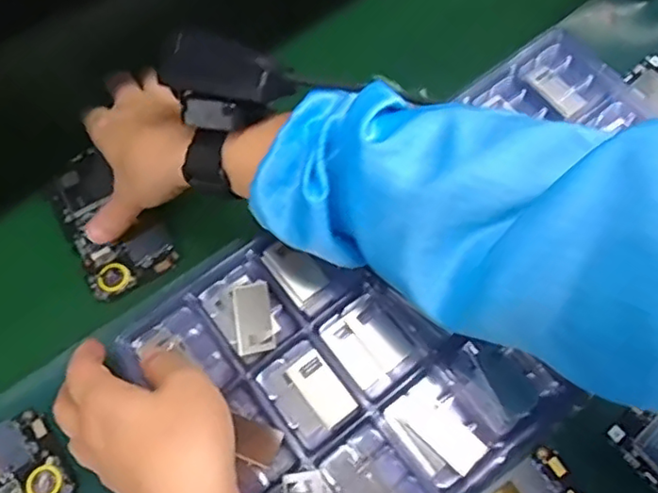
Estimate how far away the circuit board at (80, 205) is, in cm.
45.8
